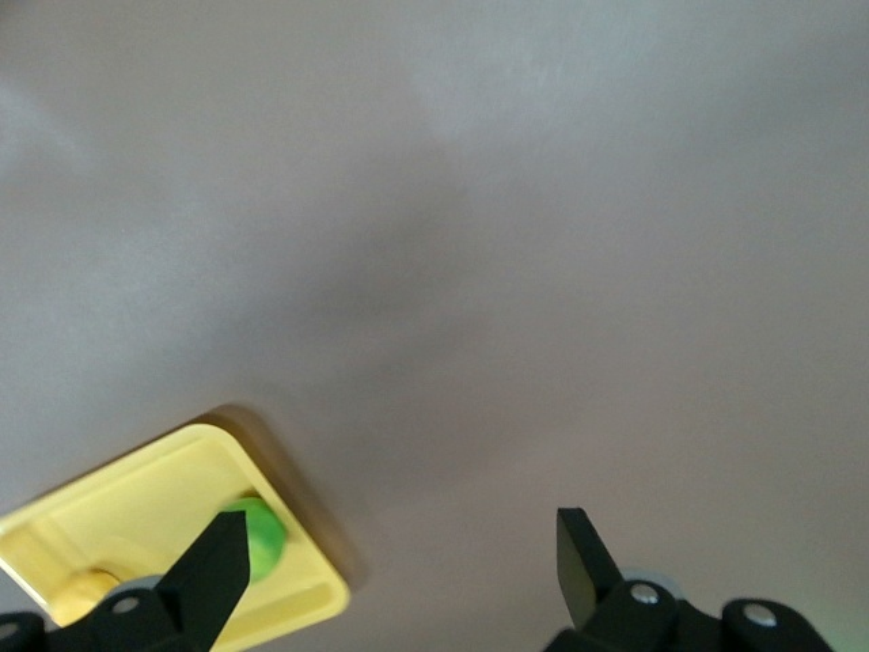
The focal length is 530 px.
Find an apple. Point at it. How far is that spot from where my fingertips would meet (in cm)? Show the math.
Where the fingertips would meet: pixel (403, 519), depth ≈ 16.4 cm
Apple: pixel (261, 534), depth ≈ 52.1 cm
Forward = object depth - fingertip depth = 52.1 - 16.4 = 35.7 cm
Right of the fingertips ≈ -16.5 cm
Down from the fingertips ≈ 14.6 cm
Total distance = √(forward² + right² + down²) = √(35.7² + (-16.5)² + 14.6²) = 42.0 cm
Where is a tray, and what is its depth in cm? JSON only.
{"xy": [122, 524], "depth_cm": 58.9}
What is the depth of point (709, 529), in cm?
54.2
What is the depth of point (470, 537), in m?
0.565
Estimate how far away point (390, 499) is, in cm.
55.4
